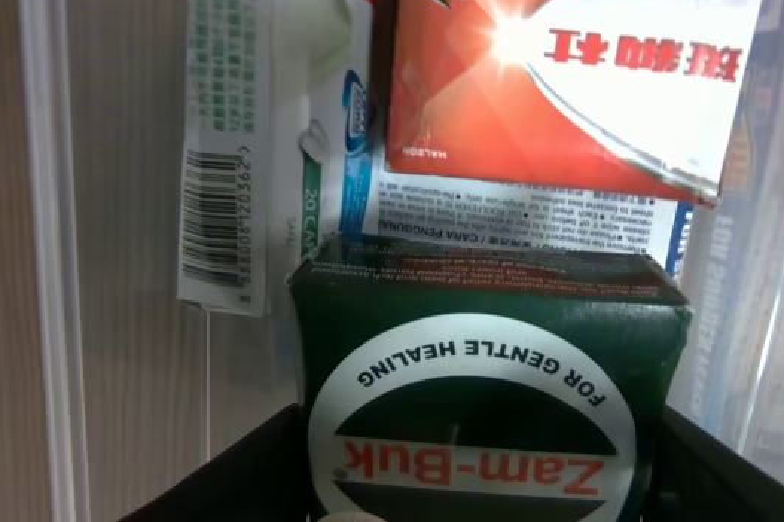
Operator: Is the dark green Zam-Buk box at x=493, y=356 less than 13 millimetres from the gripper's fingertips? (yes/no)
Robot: no
